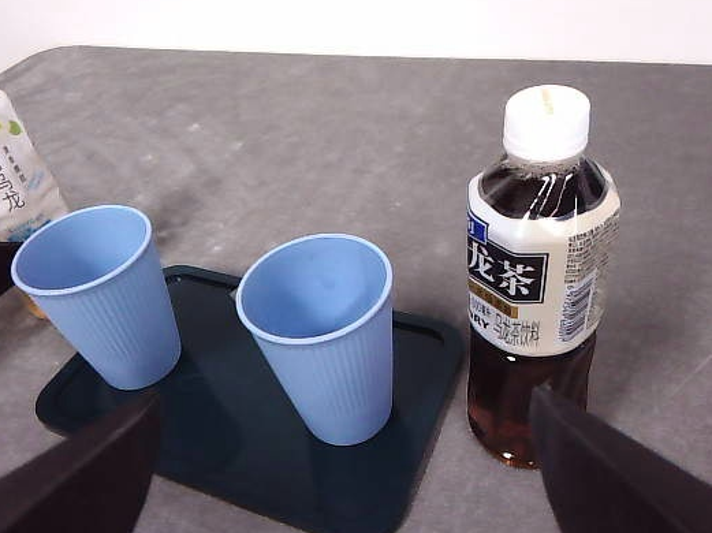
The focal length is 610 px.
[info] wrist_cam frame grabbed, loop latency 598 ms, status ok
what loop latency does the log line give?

the log line gives a loop latency of 598 ms.

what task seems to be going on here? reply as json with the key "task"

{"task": "serving bottled tea with cups"}

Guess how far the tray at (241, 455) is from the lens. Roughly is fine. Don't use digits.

thirty-seven centimetres

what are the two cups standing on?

both cups are standing on a dark tray.

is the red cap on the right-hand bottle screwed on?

it's on, but the cap is white, not red

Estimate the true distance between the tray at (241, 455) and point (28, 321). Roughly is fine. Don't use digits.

twenty-four centimetres

